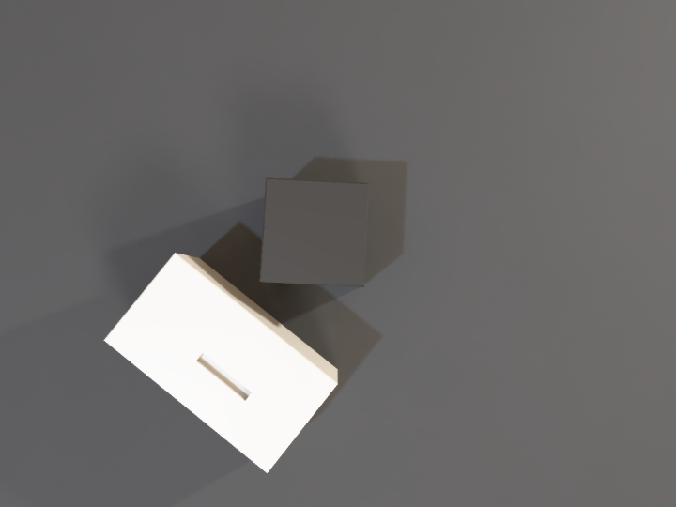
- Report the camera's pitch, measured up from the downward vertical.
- Around 3 degrees.
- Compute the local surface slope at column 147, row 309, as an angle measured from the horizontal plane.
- Around 0 degrees.
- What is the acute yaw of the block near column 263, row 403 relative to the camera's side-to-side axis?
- Around 39 degrees.
